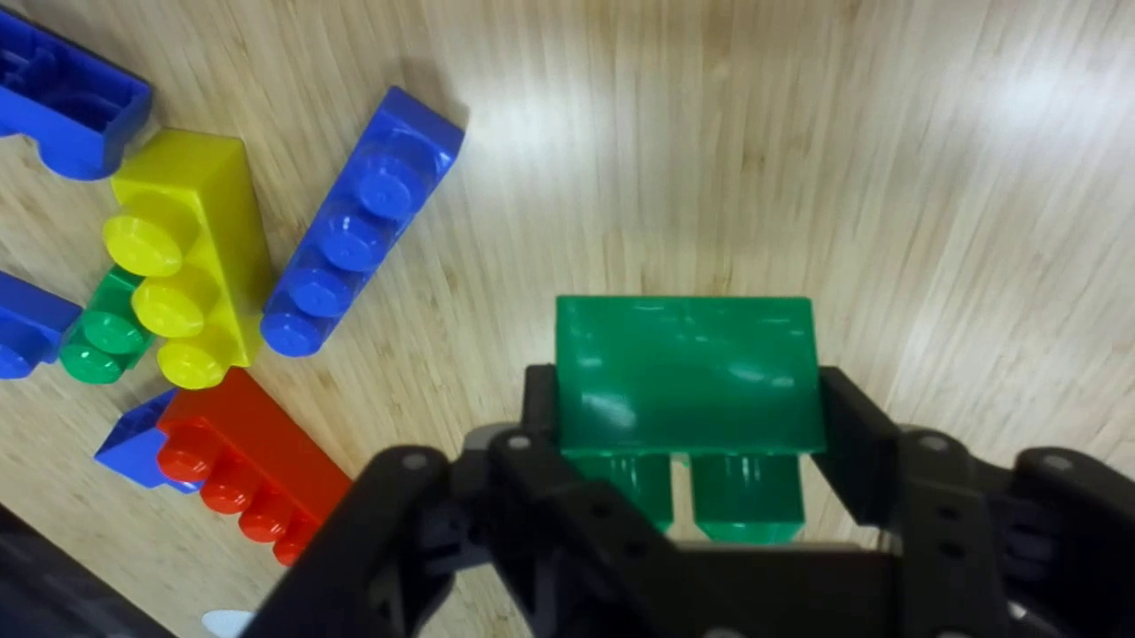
Query: how long is the yellow block at (183, 236) actually, not in the image
Answer in a sentence.
Result: In the real world, the longest dimension of the yellow block at (183, 236) is about 4.1 in.
Query: What's the actual width across the yellow block at (183, 236)? Answer in a sentence.
Result: From the image, the width of the yellow block at (183, 236) is estimated at 2.3 in.
